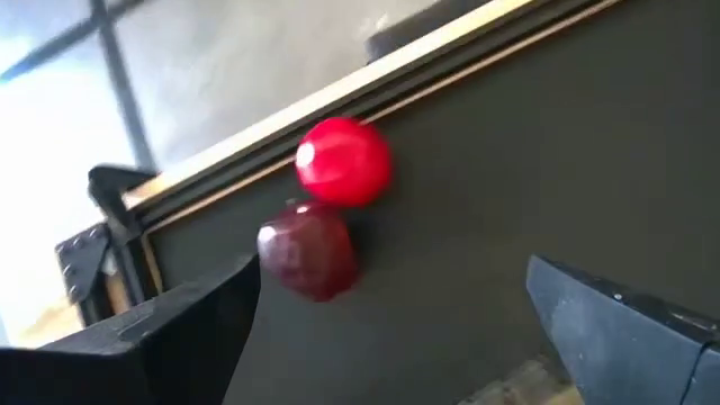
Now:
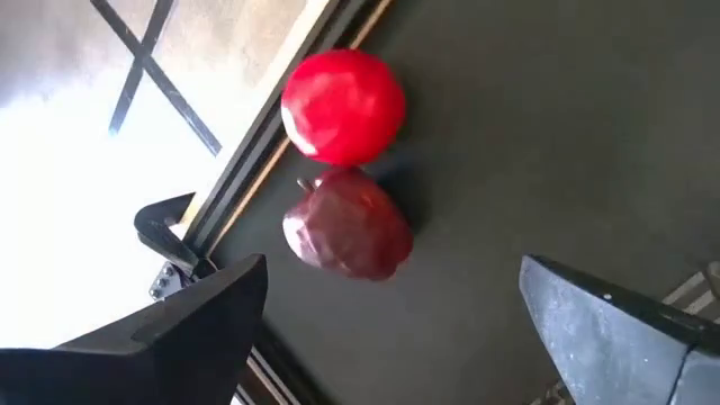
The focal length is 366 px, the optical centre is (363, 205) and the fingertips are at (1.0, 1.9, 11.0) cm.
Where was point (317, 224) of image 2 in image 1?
[298, 237]
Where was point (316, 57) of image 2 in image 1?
[343, 121]
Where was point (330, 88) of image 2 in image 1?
[348, 145]
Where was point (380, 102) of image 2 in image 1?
[376, 169]
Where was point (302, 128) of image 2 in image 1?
[315, 164]
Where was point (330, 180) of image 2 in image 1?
[318, 209]
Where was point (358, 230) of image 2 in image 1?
[325, 254]
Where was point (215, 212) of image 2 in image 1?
[182, 197]
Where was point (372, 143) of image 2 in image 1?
[361, 194]
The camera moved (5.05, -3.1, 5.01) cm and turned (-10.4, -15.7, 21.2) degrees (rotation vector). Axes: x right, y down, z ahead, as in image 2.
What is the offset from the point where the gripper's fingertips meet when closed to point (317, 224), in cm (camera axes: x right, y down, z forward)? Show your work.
In image 1: (298, 237)
Lens distortion: small
With the camera's turn undone = (298, 237) rotated by (10.4, 15.7, -21.2) degrees = (401, 174)
Shift in x = 401 - 317 = 84 px
Pixels from centre = 401 - 363 = 38 px
Depth = (focal length · move right - pixels from centre · move ahead) / shift = (366 · 5.05 - 38 · 5.01) / 84 = (1848.3 - 190.38) / 84 = 1657.92 / 84 = 19.7 cm
Right of the camera = (x - centre x) · depth / focal length = (317 - 363) · 19.7 / 366 = -2.5 cm
Down from the camera = (y - centre y) · depth / focal length = (224 - 205) · 19.7 / 366 = 1.0 cm
From the fingertips = (right, down, depth) - fingertips = (-2.5, 1.0, 19.7) - (1.0, 1.9, 11.0) = (-3.5, -0.9, 8.7) cm
Is that point where the fingertips would close? no
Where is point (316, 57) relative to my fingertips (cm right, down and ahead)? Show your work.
In image 1: (343, 121)
Lens distortion: small
With the camera's turn undone = (343, 121) rotated by (10.4, 15.7, -21.2) degrees = (400, 42)
Shift in x = 400 - 316 = 84 px
Pixels from centre = 400 - 363 = 37 px
Depth = (focal length · move right - pixels from centre · move ahead) / shift = (366 · 5.05 - 37 · 5.01) / 84 = (1848.3 - 185.37) / 84 = 1662.93 / 84 = 19.8 cm
Right of the camera = (x - centre x) · depth / focal length = (316 - 363) · 19.8 / 366 = -2.5 cm
Down from the camera = (y - centre y) · depth / focal length = (57 - 205) · 19.8 / 366 = -8.0 cm
From the fingertips = (right, down, depth) - fingertips = (-2.5, -8.0, 19.8) - (1.0, 1.9, 11.0) = (-3.5, -9.9, 8.8) cm
Is that point where the fingertips would close? no
